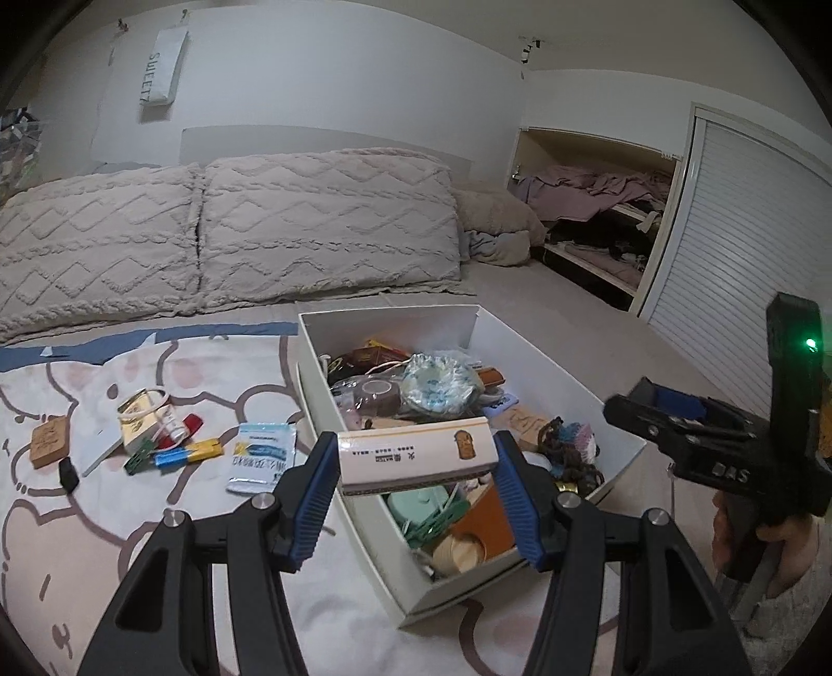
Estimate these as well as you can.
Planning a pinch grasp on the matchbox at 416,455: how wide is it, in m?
About 0.021 meters.
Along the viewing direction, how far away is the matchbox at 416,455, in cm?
About 10.1 centimeters.
